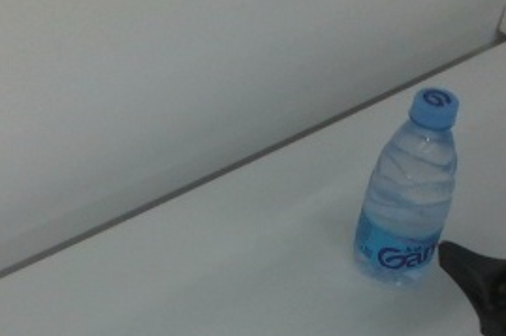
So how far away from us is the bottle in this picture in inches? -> 24.4 in
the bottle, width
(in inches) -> 2.4 in
